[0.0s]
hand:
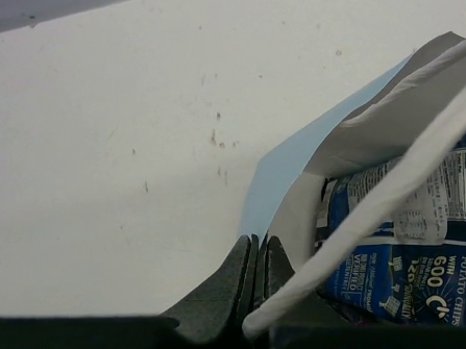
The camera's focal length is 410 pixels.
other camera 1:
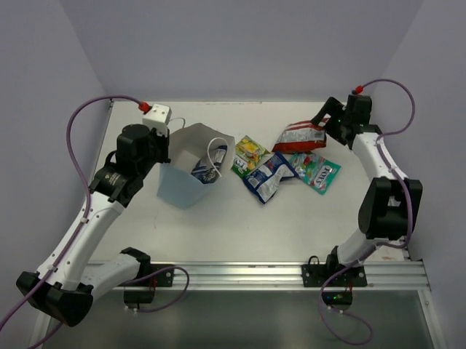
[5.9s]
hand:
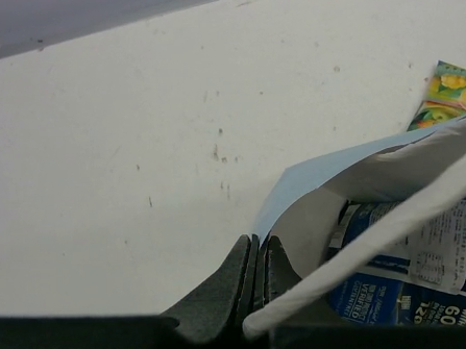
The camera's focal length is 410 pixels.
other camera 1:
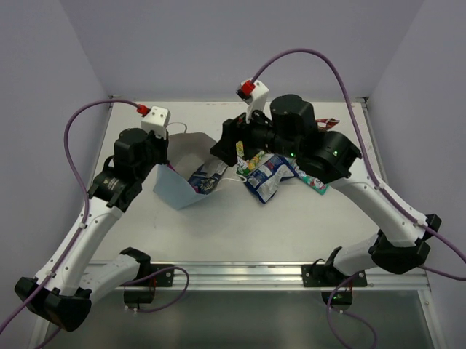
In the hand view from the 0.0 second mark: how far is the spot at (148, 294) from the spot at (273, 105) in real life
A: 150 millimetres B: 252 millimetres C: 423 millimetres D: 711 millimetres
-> B
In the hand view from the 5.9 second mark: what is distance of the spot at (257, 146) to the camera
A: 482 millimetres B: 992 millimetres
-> A
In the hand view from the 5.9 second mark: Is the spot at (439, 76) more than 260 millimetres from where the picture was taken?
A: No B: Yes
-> B
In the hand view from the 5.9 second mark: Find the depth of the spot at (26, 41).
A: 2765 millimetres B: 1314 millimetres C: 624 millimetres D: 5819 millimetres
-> C
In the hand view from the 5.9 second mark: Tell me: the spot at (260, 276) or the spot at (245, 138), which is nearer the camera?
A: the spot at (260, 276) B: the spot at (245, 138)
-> A
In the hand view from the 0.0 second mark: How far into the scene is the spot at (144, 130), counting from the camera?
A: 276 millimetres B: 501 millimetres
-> B
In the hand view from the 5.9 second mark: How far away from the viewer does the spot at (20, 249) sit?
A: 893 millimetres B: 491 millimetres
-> B
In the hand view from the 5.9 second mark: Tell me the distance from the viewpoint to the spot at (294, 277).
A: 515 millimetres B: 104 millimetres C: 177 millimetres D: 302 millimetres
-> B
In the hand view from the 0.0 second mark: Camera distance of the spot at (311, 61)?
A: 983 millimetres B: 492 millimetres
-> B
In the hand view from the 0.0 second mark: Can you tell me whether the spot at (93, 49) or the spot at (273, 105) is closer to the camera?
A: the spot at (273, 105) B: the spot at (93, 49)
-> A
